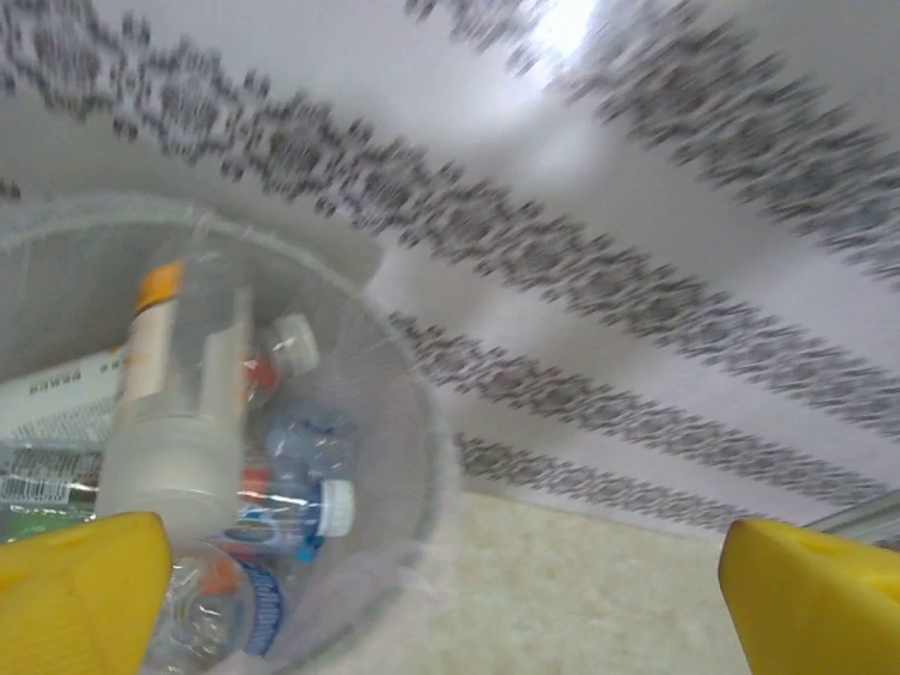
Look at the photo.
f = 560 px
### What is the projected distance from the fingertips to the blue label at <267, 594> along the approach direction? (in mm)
about 125 mm

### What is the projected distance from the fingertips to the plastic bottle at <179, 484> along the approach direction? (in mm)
about 113 mm

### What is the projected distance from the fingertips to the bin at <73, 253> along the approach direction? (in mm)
about 219 mm

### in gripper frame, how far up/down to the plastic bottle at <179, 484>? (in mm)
85 mm down

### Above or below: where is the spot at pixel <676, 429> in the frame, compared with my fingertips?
above

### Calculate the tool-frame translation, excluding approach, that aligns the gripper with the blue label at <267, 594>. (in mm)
90 mm left / 166 mm down

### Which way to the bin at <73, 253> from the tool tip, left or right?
left

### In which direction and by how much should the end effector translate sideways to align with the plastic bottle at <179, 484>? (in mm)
113 mm left

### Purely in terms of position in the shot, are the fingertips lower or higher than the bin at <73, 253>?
lower

